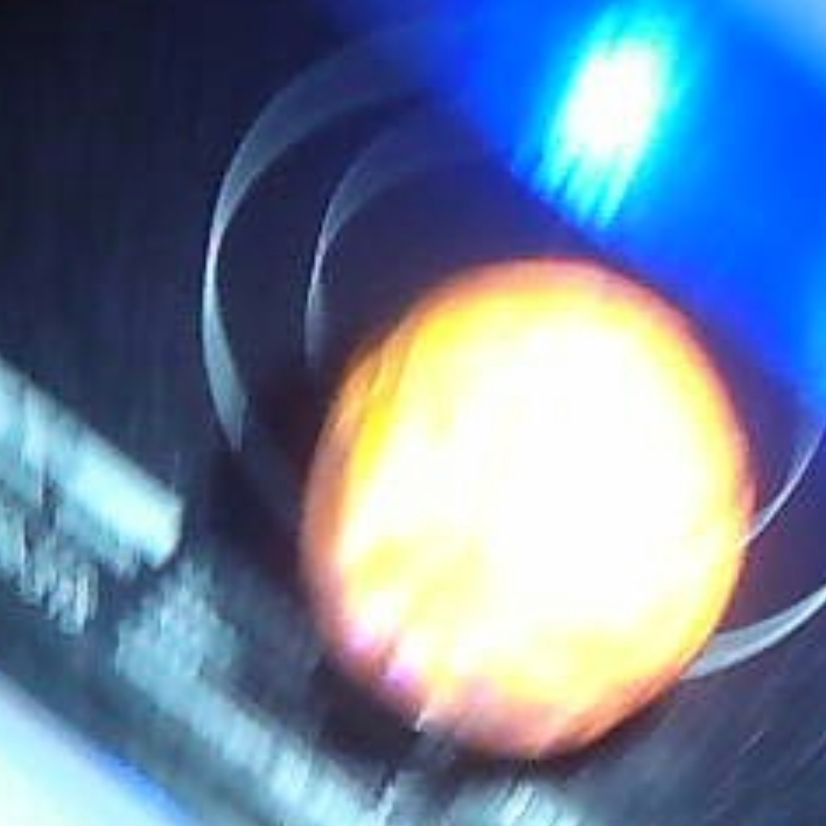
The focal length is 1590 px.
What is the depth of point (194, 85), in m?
0.344
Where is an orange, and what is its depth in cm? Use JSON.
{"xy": [526, 502], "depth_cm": 24.7}
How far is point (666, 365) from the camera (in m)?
0.258
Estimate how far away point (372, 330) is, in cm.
33.2
